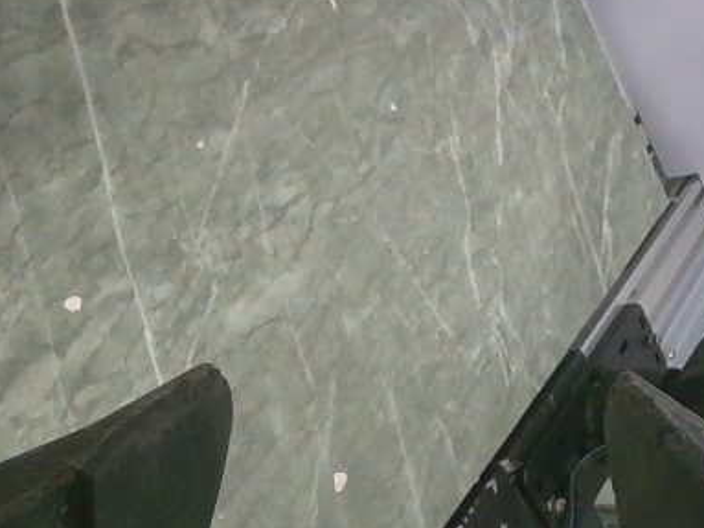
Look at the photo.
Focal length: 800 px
<question>How long would a straight line from point (272, 15) to point (344, 155) be?
A. 0.082 m
B. 0.119 m</question>
<answer>A</answer>
<question>Which one is more distant from the lens: point (543, 400) or point (8, 245)?
A. point (8, 245)
B. point (543, 400)</question>
<answer>B</answer>
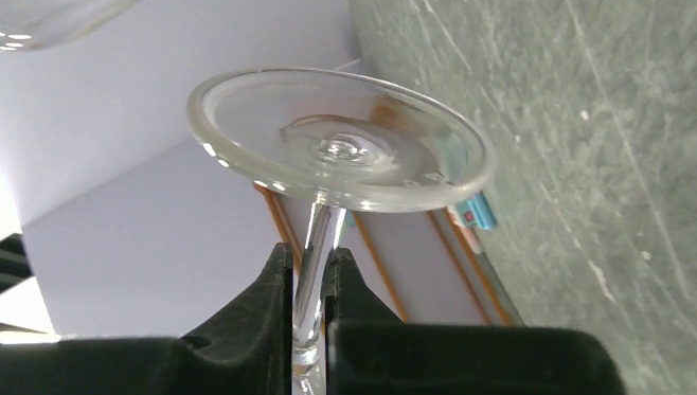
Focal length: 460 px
<question>How long would a straight line from point (174, 180) to point (539, 222) be?
A. 0.825 m
B. 0.422 m</question>
<answer>A</answer>
<question>Which one is more distant from the lens: point (441, 97) or point (174, 180)?
A. point (441, 97)
B. point (174, 180)</question>
<answer>B</answer>
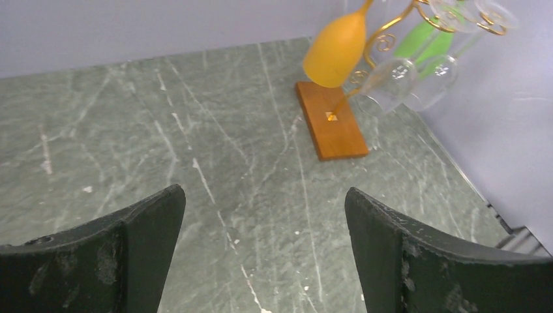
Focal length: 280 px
<question>How long would a straight line from point (100, 258) to point (434, 268) be?
A. 0.199 m
B. 0.088 m
C. 0.132 m
D. 0.301 m</question>
<answer>B</answer>
<question>Which one is more distant from the lens: point (60, 29) or point (467, 23)?
A. point (60, 29)
B. point (467, 23)</question>
<answer>A</answer>
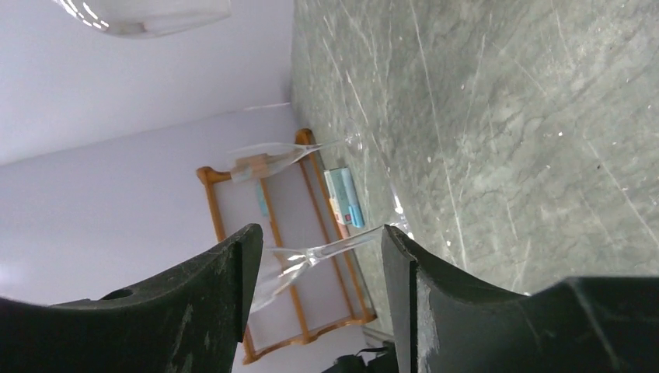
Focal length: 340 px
<question>How long would a straight line from point (483, 106) to point (359, 206) be?
A. 0.123 m
B. 0.404 m
C. 0.734 m
D. 0.223 m</question>
<answer>B</answer>
<question>Which one is more distant from the lens: point (359, 206) or point (483, 106)?
A. point (359, 206)
B. point (483, 106)</question>
<answer>A</answer>
